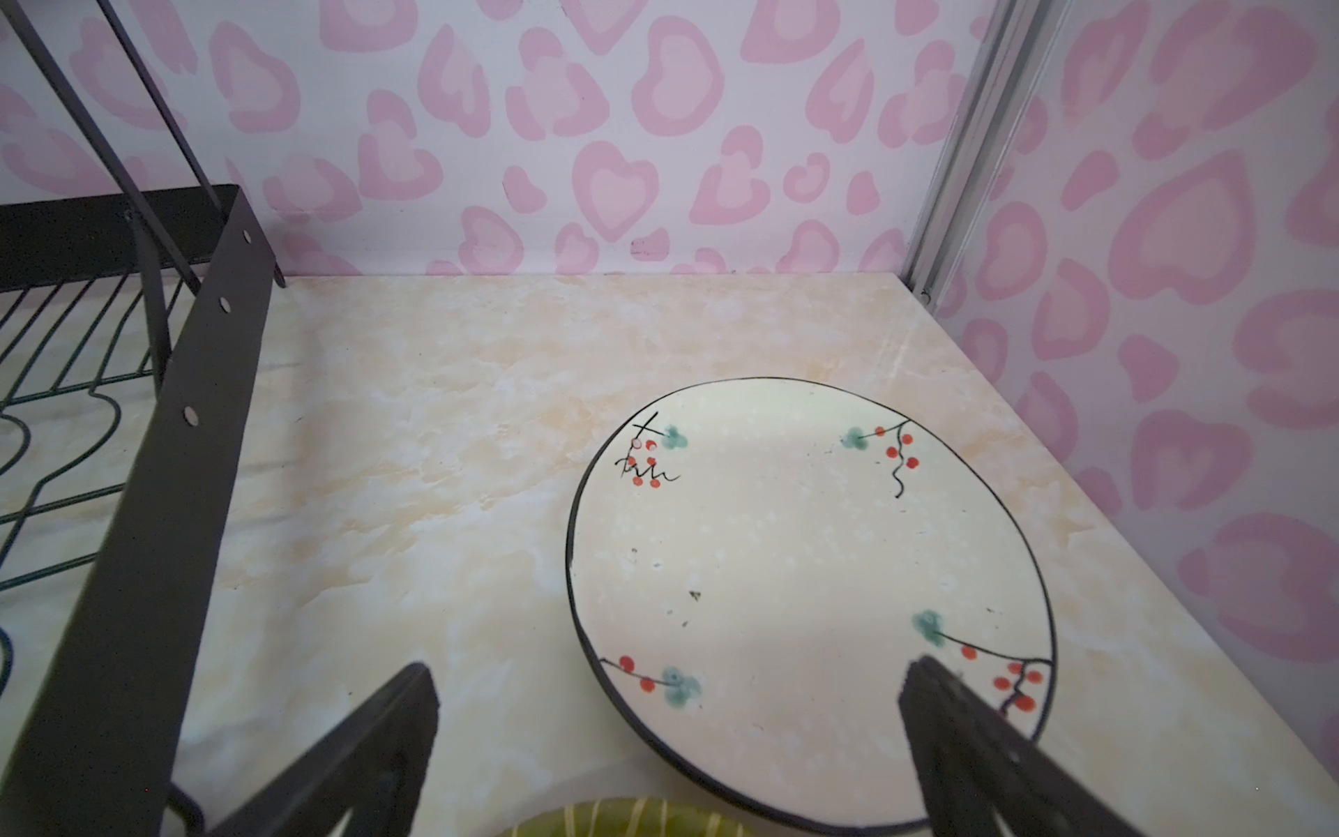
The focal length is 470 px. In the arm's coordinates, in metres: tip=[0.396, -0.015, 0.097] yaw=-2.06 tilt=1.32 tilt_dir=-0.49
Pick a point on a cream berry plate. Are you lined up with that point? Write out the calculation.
Cream berry plate: at (792, 547)
Where the gripper would land if lowered straight down: (657, 789)
Gap right in the image ≈ 0.063 m
Gap up in the image ≈ 0.094 m
Image right, in the arm's axes = (cos(yaw), sin(yaw)) = (cos(-2.06), sin(-2.06)) = (-0.470, -0.883)
Image up, in the arm's axes = (-sin(yaw), cos(yaw)) = (0.883, -0.470)
Move = gap right × image right + gap up × image up = 0.063 × (-0.470, -0.883) + 0.094 × (0.883, -0.470) = (0.053, -0.100) m
New position = tip + move = (0.396, -0.015) + (0.053, -0.100) = (0.449, -0.115) m
Length of the move = √(0.053² + (-0.100)²) = 0.113 m
Lined up (within 0.02 m)? 0.113 ≥ 0.02, so no
